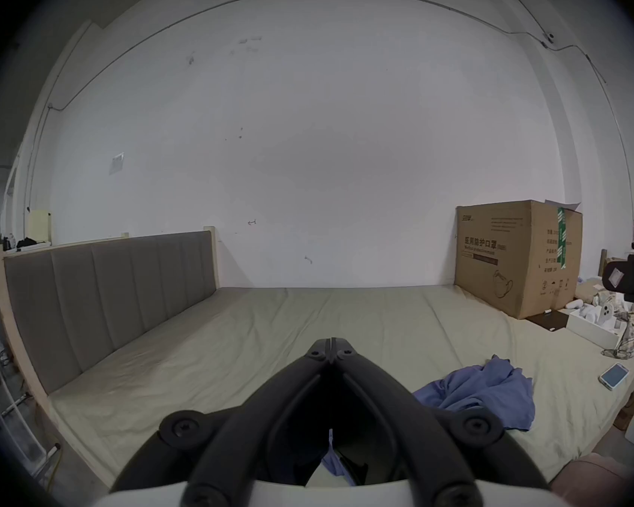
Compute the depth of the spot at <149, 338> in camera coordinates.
Somewhere near 576 millimetres.

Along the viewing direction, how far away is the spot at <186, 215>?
Around 1241 millimetres.

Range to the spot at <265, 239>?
The spot at <265, 239> sits about 1234 millimetres away.

